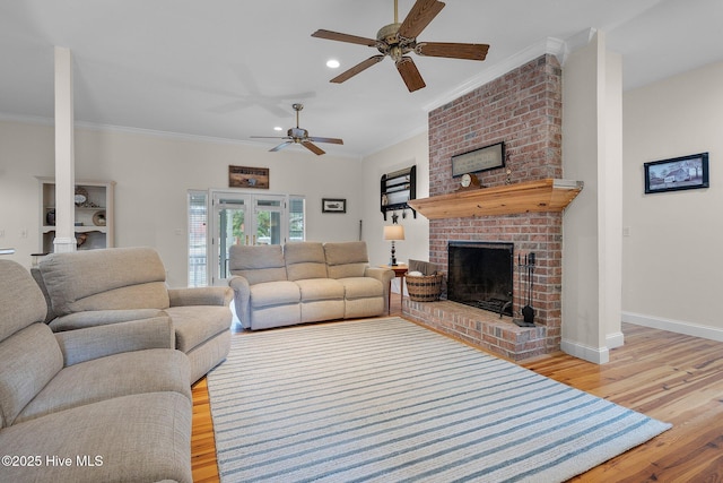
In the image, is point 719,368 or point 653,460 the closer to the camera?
point 653,460

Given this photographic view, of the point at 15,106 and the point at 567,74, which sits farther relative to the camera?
the point at 15,106

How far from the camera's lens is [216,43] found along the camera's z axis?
3057mm

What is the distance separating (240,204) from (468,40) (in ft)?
15.6

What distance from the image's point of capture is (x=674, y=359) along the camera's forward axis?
2.93 metres

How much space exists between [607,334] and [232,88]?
472 cm

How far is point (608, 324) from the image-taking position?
10.6 ft

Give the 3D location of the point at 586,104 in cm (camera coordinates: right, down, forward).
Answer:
(196, -119, 297)

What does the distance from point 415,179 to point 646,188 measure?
2932 mm

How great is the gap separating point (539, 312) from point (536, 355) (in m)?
0.39

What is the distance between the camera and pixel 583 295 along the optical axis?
300 centimetres

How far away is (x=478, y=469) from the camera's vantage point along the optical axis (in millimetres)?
1571

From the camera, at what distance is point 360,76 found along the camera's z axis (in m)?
3.67

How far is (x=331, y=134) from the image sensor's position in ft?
19.2

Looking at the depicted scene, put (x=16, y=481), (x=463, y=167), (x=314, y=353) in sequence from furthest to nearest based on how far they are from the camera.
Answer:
(x=463, y=167) → (x=314, y=353) → (x=16, y=481)

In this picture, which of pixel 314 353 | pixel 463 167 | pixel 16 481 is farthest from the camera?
pixel 463 167

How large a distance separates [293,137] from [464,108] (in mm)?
2146

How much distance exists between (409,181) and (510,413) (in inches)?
162

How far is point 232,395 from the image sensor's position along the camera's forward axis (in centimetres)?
231

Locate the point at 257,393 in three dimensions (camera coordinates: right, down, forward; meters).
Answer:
(-0.72, 1.04, 2.34)

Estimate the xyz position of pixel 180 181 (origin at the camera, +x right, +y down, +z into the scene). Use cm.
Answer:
(-310, -102, 586)

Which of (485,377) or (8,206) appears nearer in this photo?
(485,377)

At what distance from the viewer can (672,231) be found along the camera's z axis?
3719 mm
